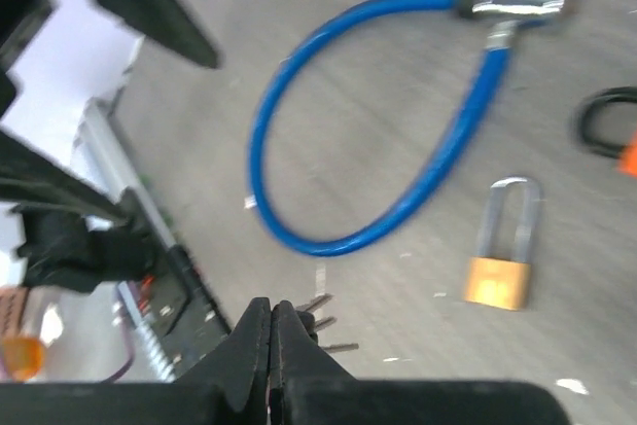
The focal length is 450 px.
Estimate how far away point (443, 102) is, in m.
0.28
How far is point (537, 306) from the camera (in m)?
0.24
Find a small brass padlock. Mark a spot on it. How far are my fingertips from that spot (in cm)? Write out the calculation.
Where the fingertips would meet: pixel (269, 306), depth ≈ 14.9 cm
Small brass padlock: pixel (497, 283), depth ≈ 24.1 cm
Forward = object depth − fingertip depth = 24.1 − 14.9 = 9.2 cm
Right of the fingertips ≈ 12.2 cm
Down from the fingertips ≈ -0.1 cm
Distance = √(forward² + right² + down²) = √(9.2² + 12.2² + (-0.1)²) = 15.3 cm
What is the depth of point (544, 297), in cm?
23.6
